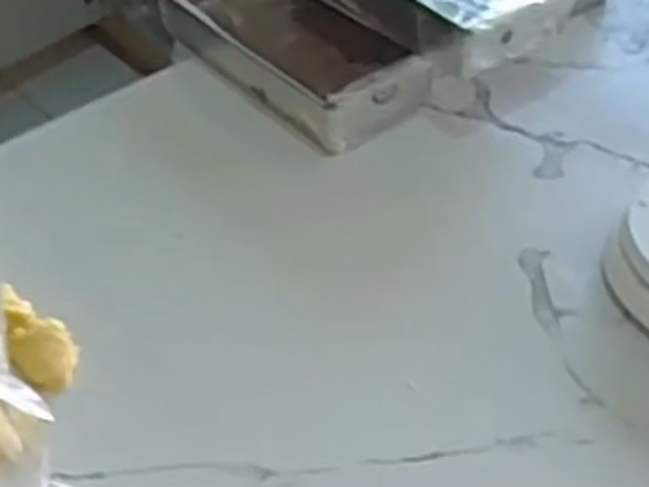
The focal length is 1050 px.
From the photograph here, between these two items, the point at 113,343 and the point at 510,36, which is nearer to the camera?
the point at 113,343

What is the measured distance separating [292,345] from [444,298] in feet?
0.319

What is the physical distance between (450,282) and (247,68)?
233 millimetres

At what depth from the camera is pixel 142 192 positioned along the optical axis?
70.4cm

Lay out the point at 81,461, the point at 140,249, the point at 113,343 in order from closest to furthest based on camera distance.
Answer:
1. the point at 81,461
2. the point at 113,343
3. the point at 140,249

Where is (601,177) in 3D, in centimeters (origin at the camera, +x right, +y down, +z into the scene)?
(18.1, -4.3, 69.7)

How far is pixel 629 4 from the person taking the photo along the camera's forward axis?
845mm

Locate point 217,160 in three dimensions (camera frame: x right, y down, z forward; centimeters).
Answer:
(-7.4, -5.7, 72.5)

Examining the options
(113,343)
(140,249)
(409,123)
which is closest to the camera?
(113,343)

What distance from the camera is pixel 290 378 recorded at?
23.19 inches

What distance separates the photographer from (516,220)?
0.672 m

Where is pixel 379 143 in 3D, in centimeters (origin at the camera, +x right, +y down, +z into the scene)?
(3.7, -6.9, 72.7)

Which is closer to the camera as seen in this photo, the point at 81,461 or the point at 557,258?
the point at 81,461

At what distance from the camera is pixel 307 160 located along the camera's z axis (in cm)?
71.7

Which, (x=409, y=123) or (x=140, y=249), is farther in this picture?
(x=409, y=123)

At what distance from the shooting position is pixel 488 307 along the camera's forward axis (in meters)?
0.623

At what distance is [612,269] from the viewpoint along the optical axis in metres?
0.628

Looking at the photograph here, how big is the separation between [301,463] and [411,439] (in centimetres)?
5.9

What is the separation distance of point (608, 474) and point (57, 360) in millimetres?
301

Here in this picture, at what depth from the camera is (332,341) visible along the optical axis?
0.608m

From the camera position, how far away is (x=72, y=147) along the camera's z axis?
72.9cm

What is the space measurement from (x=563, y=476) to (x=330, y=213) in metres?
0.235

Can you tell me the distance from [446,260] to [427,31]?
0.163 m
